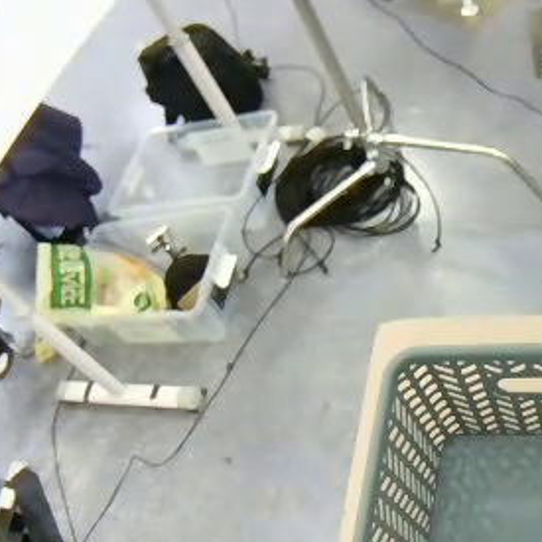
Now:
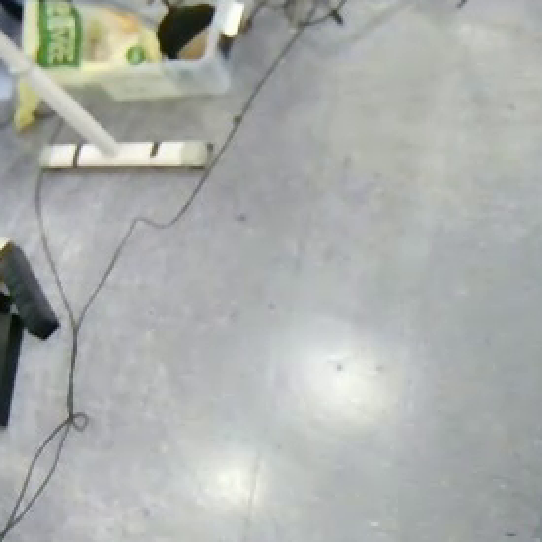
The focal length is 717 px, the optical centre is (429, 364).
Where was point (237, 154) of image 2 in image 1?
[228, 399]
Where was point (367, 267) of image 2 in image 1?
[336, 512]
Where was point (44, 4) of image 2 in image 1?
[56, 249]
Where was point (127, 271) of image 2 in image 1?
[125, 504]
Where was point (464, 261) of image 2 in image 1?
hidden
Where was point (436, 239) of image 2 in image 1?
hidden
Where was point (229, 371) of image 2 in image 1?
out of view
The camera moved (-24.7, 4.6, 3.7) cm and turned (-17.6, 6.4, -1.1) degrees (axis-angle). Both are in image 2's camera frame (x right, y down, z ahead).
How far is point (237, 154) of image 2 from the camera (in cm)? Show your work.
In image 1: (228, 399)
Lens distortion: too large to triangulate
Depth: about 160.1 cm
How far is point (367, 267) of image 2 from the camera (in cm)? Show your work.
In image 1: (336, 512)
Lens distortion: small
Without the rotation = (336, 512) rotated by (17.6, -6.4, 1.1) degrees = (254, 287)
Disparity in x = 254 - 367 = -113 px
Pixels from centre = 254 - 429 = -175 px
Depth = (focal length * move right - pixels from centre * move ahead) / disparity = (717 * (-24.7) - (-175) * 3.7) / (-113) = (-17709.9 - (-647.5)) / (-113) = -17062.4 / (-113) = 151.0 cm
